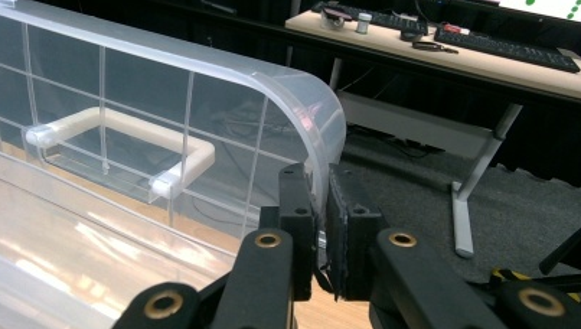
1. Is the camera closer to the point at [430, 77] than to the point at [490, 214]?
A. No B. Yes
B
2. Is the camera closer to the point at [431, 75] than to the point at [449, 163]?
A. No B. Yes
B
3. Is the camera closer to the point at [562, 88] than to the point at [562, 22]?
A. No B. Yes
B
4. Distance of the point at [391, 168] from the lens?
A. 1002.5 centimetres B. 174.1 centimetres C. 312.0 centimetres D. 559.3 centimetres
B
5. What's the distance between the point at [391, 168] and the point at [490, 214]?
A. 52.3 centimetres B. 28.7 centimetres
A
6. How far off is the point at [430, 77] from the point at [449, 163]?
A. 117.4 centimetres B. 69.7 centimetres
A
